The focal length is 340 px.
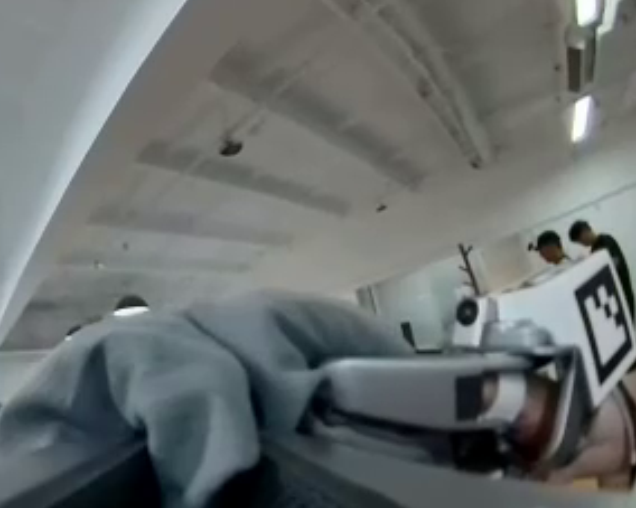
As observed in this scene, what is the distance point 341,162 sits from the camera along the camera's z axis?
17.737ft

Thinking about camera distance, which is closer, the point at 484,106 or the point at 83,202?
the point at 83,202

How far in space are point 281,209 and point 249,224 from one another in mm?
733

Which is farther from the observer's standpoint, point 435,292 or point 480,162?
point 435,292

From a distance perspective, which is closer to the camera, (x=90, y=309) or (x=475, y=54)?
(x=475, y=54)

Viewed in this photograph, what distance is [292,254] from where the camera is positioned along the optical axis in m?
7.966

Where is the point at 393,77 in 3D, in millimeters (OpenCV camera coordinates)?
(871, -1836, 3544)

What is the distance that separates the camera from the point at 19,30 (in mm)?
1563

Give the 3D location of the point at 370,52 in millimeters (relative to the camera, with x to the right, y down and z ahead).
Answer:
(593, -1886, 3117)

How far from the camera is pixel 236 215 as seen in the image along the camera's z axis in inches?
235.93

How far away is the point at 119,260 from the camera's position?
5.321 metres

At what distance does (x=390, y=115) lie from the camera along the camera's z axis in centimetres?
424.5

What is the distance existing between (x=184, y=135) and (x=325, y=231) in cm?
444.8

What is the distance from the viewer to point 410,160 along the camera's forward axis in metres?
5.611

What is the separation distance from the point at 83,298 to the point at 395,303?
670.5cm

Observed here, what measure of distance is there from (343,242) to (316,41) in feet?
16.068

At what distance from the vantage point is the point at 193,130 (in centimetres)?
355.7
